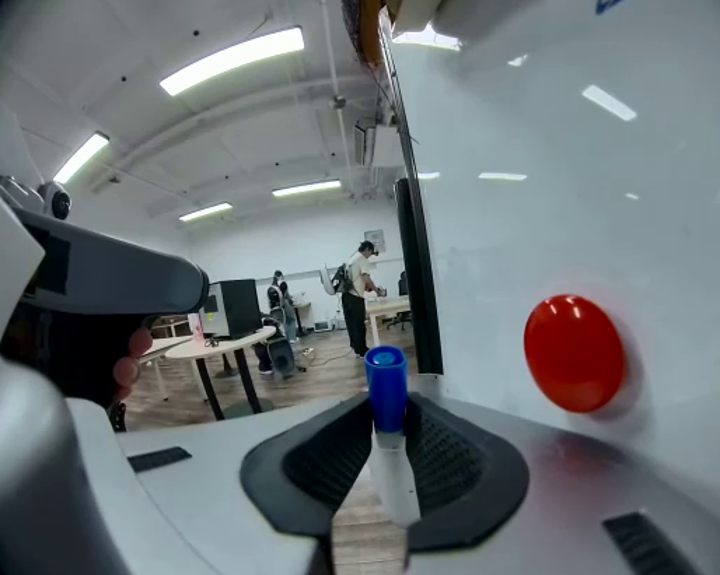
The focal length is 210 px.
Input: Guess how far the marker at 390,444 is from the lens.
Output: Approximately 9.6 centimetres.
Input: Say whether the point at 353,235 is located less than 650 centimetres from the camera that shot this. Yes or no?
Output: Yes.
Input: I'd like the distance from the camera to the red magnet at 575,353.
Output: Approximately 3.2 centimetres.
Input: what depth is the point at 317,420 at
Output: Approximately 7.8 centimetres.
Input: If you stretched a string from the point at 433,115 straight to the red magnet at 575,353, how long would it be?
Output: Approximately 13.9 centimetres.
Input: Which of the point at 279,147 and the point at 434,297 is the camera farther from?
Output: The point at 279,147.
Input: In three-dimensional space, how far apart are the point at 353,235 and the marker at 390,444?
Output: Approximately 450.7 centimetres.
